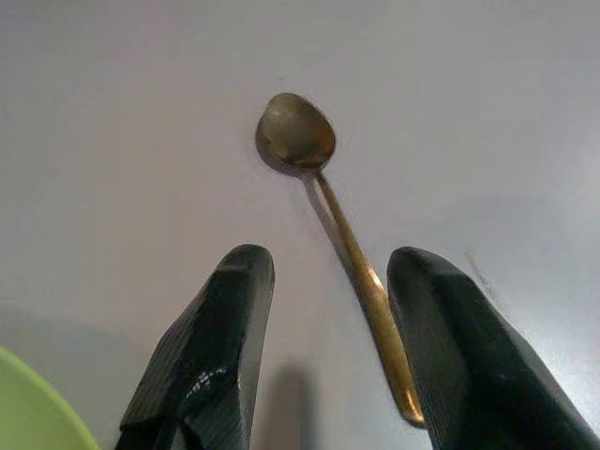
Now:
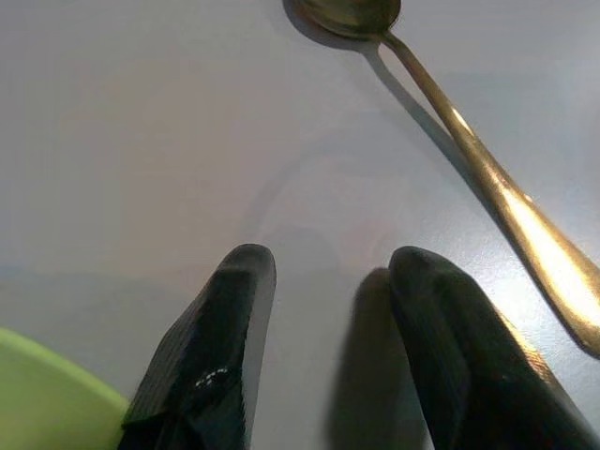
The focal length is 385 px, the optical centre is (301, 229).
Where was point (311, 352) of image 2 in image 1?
hidden
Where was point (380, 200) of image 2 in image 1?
[290, 288]
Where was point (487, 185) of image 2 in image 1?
[363, 286]
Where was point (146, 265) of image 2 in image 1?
[124, 313]
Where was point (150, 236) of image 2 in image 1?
[131, 293]
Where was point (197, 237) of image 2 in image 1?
[161, 298]
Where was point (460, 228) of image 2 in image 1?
[340, 314]
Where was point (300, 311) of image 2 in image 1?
hidden
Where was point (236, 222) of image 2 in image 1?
[190, 291]
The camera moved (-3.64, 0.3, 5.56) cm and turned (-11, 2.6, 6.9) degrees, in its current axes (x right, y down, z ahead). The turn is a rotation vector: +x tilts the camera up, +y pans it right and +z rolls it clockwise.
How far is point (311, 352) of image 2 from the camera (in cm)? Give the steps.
Match in image 1: hidden, so can't triangulate
Depth by eye ≈ 10.0 cm
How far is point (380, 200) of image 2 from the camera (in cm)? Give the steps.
Match in image 1: (290, 288)
Lens distortion: small
Corrected for the turn = (290, 288) rotated by (11, -2.6, -6.9) degrees = (275, 216)
Disparity in x = 275 - 380 = -105 px
Pixels from centre = 275 - 301 = -26 px
Depth = (focal length · move right - pixels from centre · move ahead) / disparity = (385 · (-3.64) - (-26) · 5.56) / (-105) = (-1401.4 - (-144.56)) / (-105) = -1256.84 / (-105) = 12.0 cm
